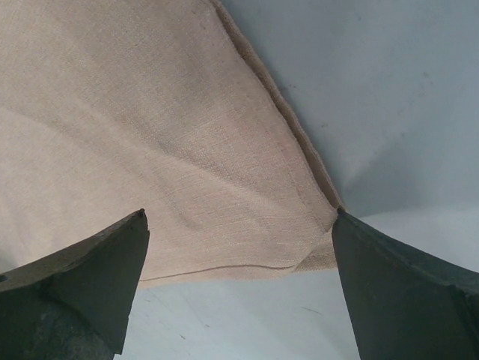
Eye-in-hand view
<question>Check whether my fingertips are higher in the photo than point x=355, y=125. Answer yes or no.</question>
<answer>No.</answer>
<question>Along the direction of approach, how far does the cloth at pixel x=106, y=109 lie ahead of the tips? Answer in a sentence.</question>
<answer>Moving straight along its axis, the tool tip reaches the level of the cloth at pixel x=106, y=109 after 2.1 in.</answer>
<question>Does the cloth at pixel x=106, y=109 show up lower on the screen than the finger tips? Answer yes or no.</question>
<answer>No.</answer>
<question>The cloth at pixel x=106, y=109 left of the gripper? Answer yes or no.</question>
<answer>Yes</answer>
